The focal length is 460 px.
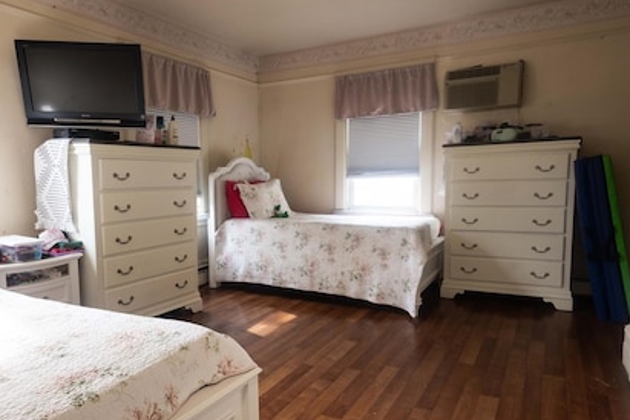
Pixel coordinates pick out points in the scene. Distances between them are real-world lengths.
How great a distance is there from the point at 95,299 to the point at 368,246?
1.90 metres

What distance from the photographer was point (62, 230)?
8.80 feet

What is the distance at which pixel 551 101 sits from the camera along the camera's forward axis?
391cm

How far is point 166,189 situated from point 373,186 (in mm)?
2226

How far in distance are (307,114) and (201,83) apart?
1.17 meters

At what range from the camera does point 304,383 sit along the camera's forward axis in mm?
2232

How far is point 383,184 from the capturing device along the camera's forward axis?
4575 millimetres

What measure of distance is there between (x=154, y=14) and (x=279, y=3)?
101 centimetres

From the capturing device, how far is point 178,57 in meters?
3.94

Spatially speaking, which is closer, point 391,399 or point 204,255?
point 391,399

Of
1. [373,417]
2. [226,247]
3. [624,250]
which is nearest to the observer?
[373,417]

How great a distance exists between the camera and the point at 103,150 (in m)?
2.61

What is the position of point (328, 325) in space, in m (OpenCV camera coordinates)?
(0.09, 0.79, 3.10)

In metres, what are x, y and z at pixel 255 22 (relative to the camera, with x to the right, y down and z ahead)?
(-0.51, -1.55, 3.93)

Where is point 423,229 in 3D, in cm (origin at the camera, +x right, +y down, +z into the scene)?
(79, 15, 347)

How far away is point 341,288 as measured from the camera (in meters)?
3.54

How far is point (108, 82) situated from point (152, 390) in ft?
7.94

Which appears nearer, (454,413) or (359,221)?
(454,413)

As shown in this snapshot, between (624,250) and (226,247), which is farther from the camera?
(226,247)

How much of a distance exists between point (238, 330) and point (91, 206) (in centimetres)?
120

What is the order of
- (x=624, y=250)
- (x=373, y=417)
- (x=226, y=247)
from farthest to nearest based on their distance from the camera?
(x=226, y=247), (x=624, y=250), (x=373, y=417)

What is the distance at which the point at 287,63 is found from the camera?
4.86m

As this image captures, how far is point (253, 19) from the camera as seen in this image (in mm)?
3854
